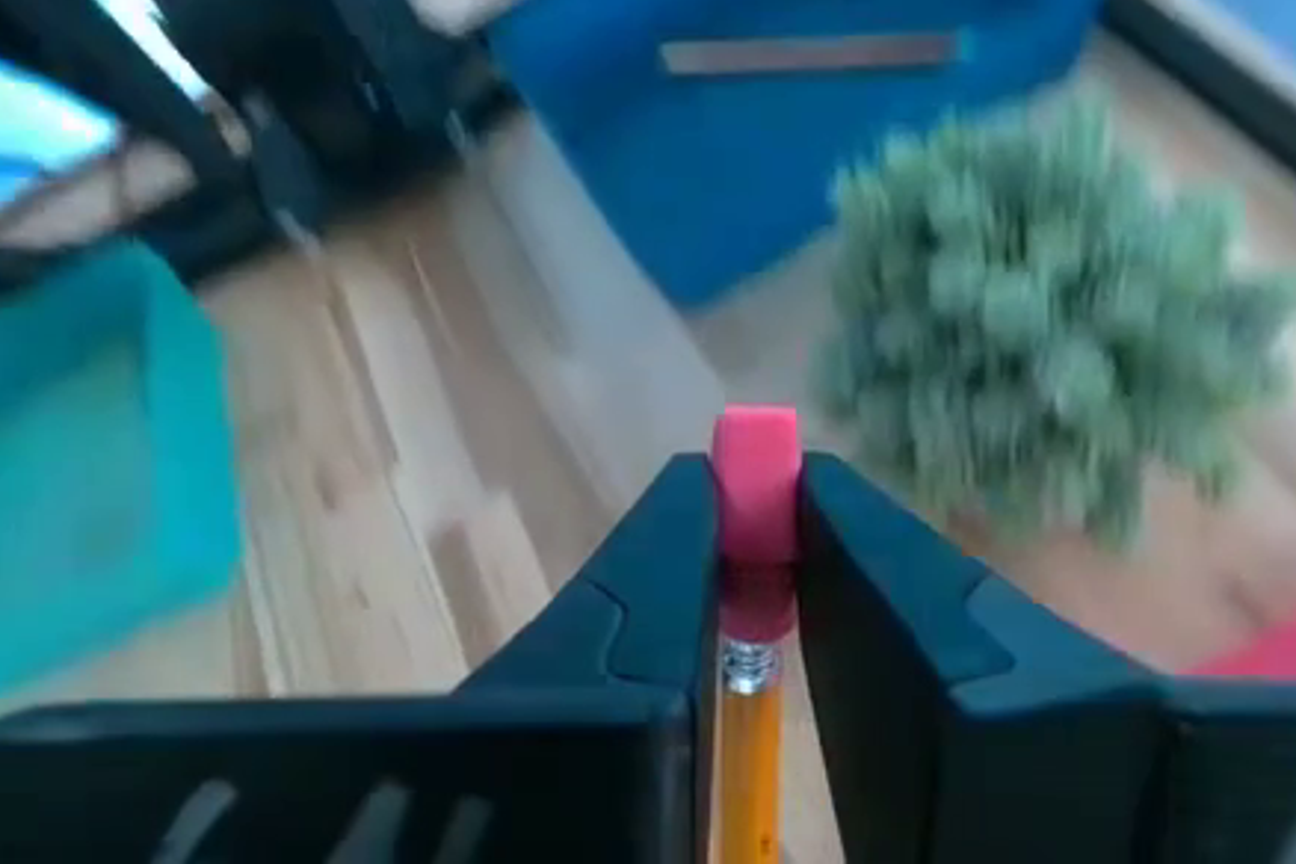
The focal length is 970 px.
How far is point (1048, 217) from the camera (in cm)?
28.7
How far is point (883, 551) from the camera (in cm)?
8.1
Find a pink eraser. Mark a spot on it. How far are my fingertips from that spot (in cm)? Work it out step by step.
Where the fingertips would meet: at (762, 498), depth ≈ 10.9 cm
Pink eraser: at (756, 433), depth ≈ 9.8 cm
Ahead = object depth − fingertip depth = 9.8 − 10.9 = -1.1 cm
Right of the fingertips ≈ -0.2 cm
Down from the fingertips ≈ -0.8 cm
Straight-line distance = √(ahead² + right² + down²) = √((-1.1)² + (-0.2)² + (-0.8)²) = 1.4 cm
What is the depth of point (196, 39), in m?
0.445
